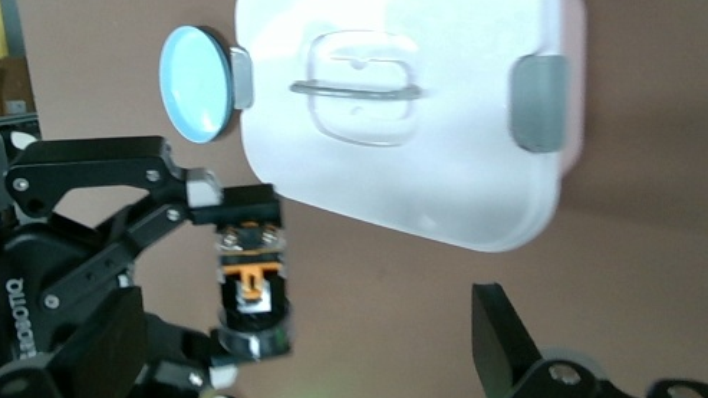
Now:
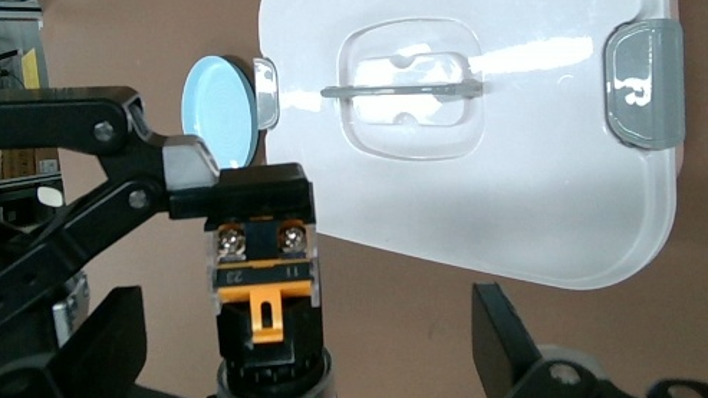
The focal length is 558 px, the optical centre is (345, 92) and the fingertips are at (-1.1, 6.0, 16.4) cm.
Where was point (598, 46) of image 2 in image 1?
[505, 71]
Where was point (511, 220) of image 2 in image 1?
[435, 197]
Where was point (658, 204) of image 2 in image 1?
[543, 193]
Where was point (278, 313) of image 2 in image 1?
[259, 281]
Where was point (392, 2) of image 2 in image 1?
[353, 14]
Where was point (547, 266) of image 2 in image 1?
[459, 233]
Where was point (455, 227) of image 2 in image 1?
[393, 199]
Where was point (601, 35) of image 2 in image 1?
[508, 62]
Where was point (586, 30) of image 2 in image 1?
[498, 57]
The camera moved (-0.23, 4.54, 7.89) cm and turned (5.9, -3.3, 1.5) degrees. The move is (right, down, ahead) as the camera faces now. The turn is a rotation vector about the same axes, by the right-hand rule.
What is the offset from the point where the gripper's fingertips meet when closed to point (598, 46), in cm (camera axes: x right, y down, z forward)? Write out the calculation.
In image 1: (505, 71)
Lens distortion: small
With the camera's turn undone = (505, 71) rotated by (-5.9, 3.3, -1.5) degrees = (541, 124)
Shift in y = 124 - 46 = 78 px
Pixels from centre = 124 - 92 = 32 px
Depth = (focal length * move down - pixels from centre * move ahead) / shift = (558 * 4.54 - 32 * 7.89) / 78 = (2533.32 - 252.48) / 78 = 2280.84 / 78 = 29.2 cm
Right of the camera = (x - centre x) * depth / focal length = (598 - 345) * 29.2 / 558 = 13.2 cm
Down from the camera = (y - centre y) * depth / focal length = (46 - 92) * 29.2 / 558 = -2.4 cm
Offset = (right, down, depth) - fingertips = (13.2, -2.4, 29.2) - (-1.1, 6.0, 16.4) = (14.3, -8.4, 12.8) cm
Would the fingertips close on that exact spot? no
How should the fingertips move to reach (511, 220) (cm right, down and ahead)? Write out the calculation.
In image 1: (435, 197)
Lens distortion: small
With the camera's turn undone = (435, 197) rotated by (-5.9, 3.3, -1.5) degrees = (475, 257)
Shift in y = 257 - 220 = 37 px
Pixels from centre = 257 - 92 = 165 px
Depth = (focal length * move down - pixels from centre * move ahead) / shift = (558 * 4.54 - 165 * 7.89) / 37 = (2533.32 - 1301.85) / 37 = 1231.47 / 37 = 33.3 cm
Right of the camera = (x - centre x) * depth / focal length = (511 - 345) * 33.3 / 558 = 9.9 cm
Down from the camera = (y - centre y) * depth / focal length = (220 - 92) * 33.3 / 558 = 7.6 cm
Offset = (right, down, depth) - fingertips = (9.9, 7.6, 33.3) - (-1.1, 6.0, 16.4) = (11.0, 1.6, 16.9) cm
Would the fingertips close on that exact spot? no
